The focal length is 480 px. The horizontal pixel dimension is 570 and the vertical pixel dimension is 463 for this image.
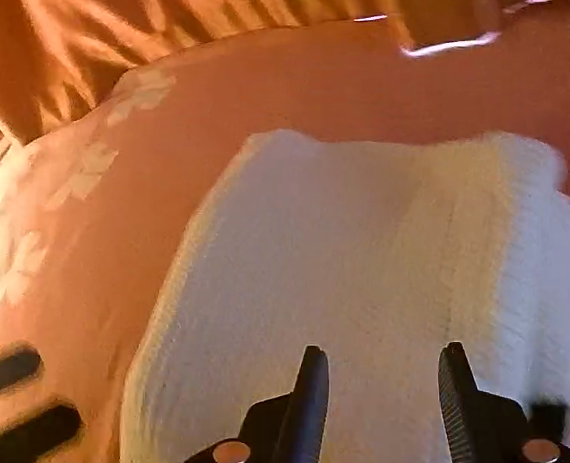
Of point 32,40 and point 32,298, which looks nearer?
point 32,298

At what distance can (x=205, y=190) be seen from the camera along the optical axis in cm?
47.0

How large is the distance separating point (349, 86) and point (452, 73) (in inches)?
4.16

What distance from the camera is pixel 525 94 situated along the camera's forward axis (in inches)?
13.98

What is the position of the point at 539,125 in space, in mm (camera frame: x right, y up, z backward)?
(197, 85, -329)

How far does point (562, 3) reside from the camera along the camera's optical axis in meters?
0.400

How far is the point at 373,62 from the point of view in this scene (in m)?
0.472

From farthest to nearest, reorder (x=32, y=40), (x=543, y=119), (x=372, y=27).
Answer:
(x=32, y=40), (x=372, y=27), (x=543, y=119)

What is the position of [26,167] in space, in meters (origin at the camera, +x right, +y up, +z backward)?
(-0.442, 0.105, -0.720)

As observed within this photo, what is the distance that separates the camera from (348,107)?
17.57 inches

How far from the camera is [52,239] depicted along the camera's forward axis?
567 mm

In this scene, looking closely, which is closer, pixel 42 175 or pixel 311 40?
pixel 311 40

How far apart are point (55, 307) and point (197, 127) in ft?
0.856

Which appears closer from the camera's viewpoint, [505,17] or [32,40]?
[505,17]

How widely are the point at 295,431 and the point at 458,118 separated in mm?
347

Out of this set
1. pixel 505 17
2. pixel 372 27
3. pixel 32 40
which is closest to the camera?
pixel 505 17

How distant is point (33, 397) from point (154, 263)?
0.624ft

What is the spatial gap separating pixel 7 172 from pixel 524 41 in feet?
2.710

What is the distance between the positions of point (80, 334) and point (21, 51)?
0.488 metres

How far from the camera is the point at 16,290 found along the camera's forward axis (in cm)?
54.4

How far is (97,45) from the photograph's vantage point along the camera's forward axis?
24.55 inches

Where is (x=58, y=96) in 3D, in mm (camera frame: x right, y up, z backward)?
(-385, 218, -709)

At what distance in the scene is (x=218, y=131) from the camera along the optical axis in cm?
52.1
